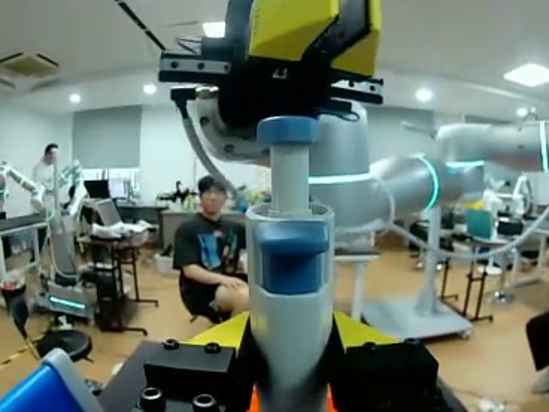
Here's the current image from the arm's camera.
the spot at pixel [35, 118] distance from lens - 4.22 meters.
est. distance the spot at pixel [35, 118] to the spot at pixel [169, 248] - 3.53 meters.
range the spot at pixel [434, 309] to the spot at pixel [415, 332] - 0.44 meters.
